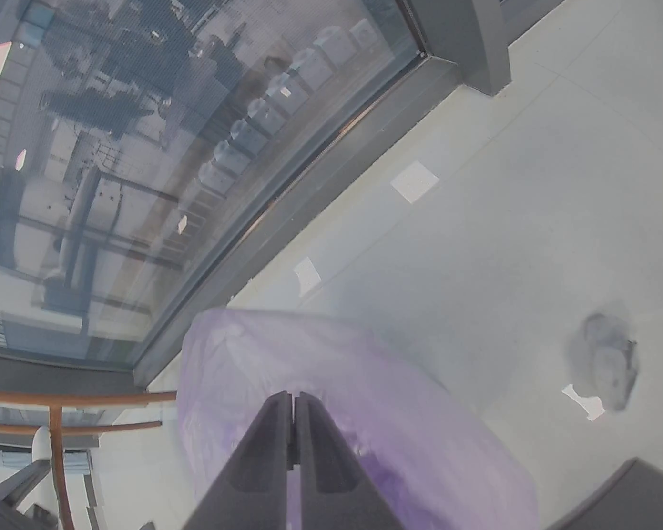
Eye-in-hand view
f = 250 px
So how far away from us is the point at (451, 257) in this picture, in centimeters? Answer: 37.3 cm
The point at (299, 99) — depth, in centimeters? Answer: 43.9 cm
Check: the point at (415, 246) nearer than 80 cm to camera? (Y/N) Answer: Y
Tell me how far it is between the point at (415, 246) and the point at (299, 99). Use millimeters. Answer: 359 mm
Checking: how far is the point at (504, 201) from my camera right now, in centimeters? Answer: 34.8 cm
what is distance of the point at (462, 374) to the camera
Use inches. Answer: 12.4 in
